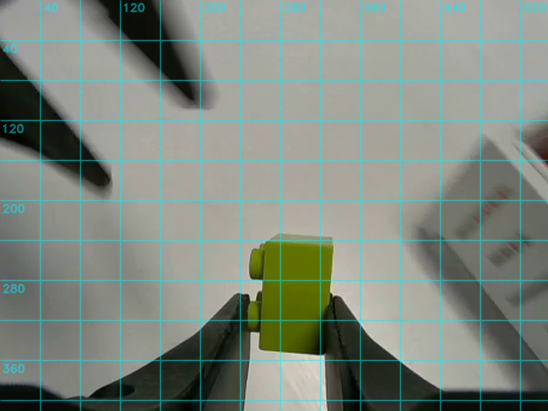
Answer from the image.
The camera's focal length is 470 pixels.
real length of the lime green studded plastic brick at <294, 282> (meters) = 0.036
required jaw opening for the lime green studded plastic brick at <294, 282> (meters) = 0.021
